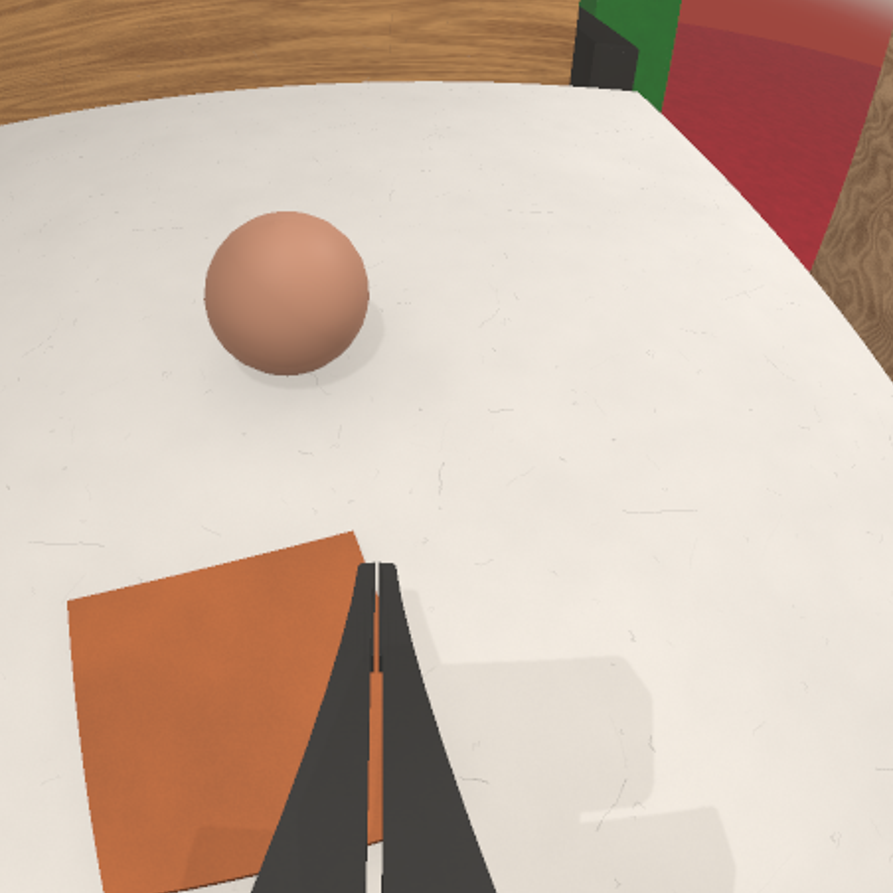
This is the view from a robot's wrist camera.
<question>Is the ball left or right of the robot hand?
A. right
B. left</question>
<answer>B</answer>
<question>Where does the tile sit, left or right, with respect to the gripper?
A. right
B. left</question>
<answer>B</answer>
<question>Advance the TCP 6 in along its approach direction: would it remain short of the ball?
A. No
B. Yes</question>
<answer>A</answer>
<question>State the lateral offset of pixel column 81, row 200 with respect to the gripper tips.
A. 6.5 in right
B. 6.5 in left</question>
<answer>B</answer>
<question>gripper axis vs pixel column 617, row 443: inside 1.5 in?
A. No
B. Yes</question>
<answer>A</answer>
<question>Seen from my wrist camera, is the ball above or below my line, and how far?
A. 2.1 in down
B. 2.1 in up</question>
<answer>B</answer>
